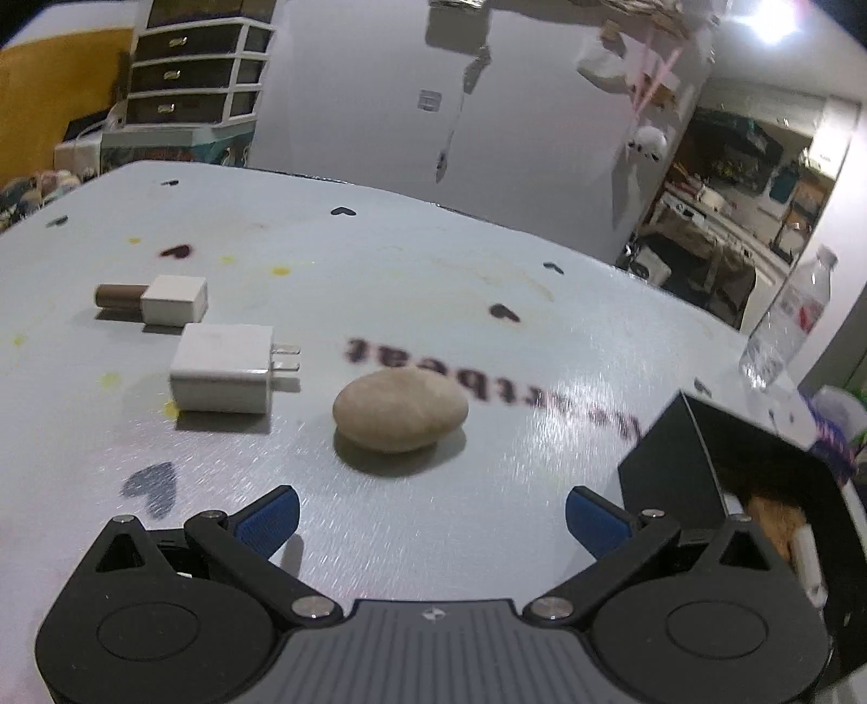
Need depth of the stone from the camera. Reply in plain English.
Roughly 0.18 metres from the viewpoint.
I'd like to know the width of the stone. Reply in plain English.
Probably around 0.04 metres.
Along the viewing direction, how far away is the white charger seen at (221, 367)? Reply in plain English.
Its depth is about 0.17 metres.
